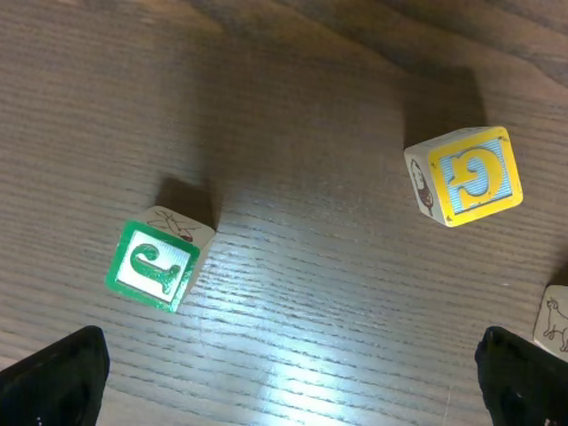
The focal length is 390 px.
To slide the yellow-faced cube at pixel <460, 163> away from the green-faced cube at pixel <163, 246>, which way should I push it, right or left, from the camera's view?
Right.
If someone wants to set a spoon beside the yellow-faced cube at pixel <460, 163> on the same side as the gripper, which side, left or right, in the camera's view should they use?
Left.
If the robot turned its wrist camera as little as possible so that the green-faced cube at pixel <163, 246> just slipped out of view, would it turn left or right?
Right.
